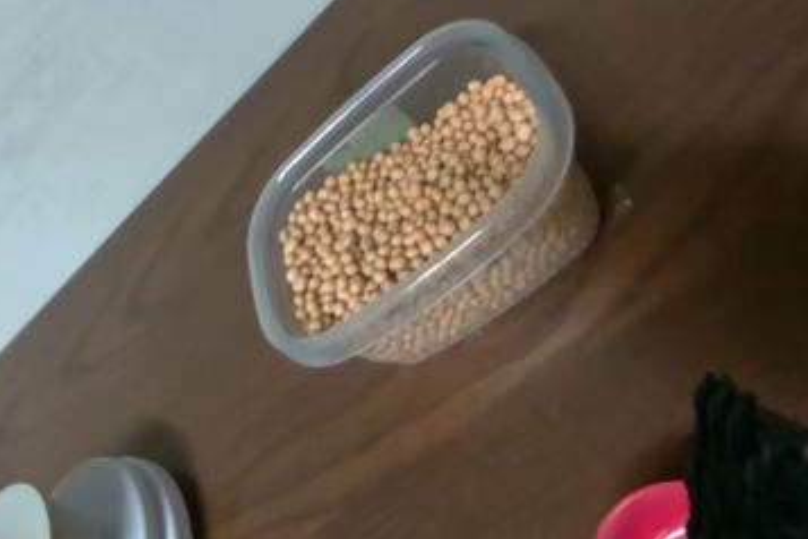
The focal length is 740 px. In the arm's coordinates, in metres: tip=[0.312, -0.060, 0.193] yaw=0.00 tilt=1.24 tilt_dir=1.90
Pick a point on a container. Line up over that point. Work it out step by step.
Container: at (530, 234)
Going straight down, the gripper lands: below the picture
Gap right in the picture ≈ -0.025 m
Gap up in the picture ≈ 0.143 m
Picture right, in the arm's axes = (cos(yaw), sin(yaw)) = (cos(0.00), sin(0.00)) = (1.000, 0.000)
Picture up, in the arm's axes = (-sin(yaw), cos(yaw)) = (0.000, 1.000)
Move = gap right × picture right + gap up × picture up = -0.025 × (1.000, 0.000) + 0.143 × (0.000, 1.000) = (-0.025, 0.143) m
Target = tip + move = (0.312, -0.060) + (-0.025, 0.143) = (0.287, 0.083) m
Length of the move = √((-0.025)² + 0.143²) = 0.145 m
Lined up before moving (within 0.02 m)? 0.145 ≥ 0.02, so no
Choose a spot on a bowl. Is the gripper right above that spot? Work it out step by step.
Bowl: at (23, 526)
Going straight down, the gripper lands: below the picture
Gap right in the picture ≈ -0.365 m
Gap up in the picture ≈ 0.099 m
Picture right, in the arm's axes = (cos(yaw), sin(yaw)) = (cos(0.00), sin(0.00)) = (1.000, 0.000)
Picture up, in the arm's axes = (-sin(yaw), cos(yaw)) = (0.000, 1.000)
Move = gap right × picture right + gap up × picture up = -0.365 × (1.000, 0.000) + 0.099 × (0.000, 1.000) = (-0.365, 0.099) m
Target = tip + move = (0.312, -0.060) + (-0.365, 0.099) = (-0.053, 0.039) m
Length of the move = √((-0.365)² + 0.099²) = 0.378 m
Lined up (within 0.02 m)? 0.378 ≥ 0.02, so no
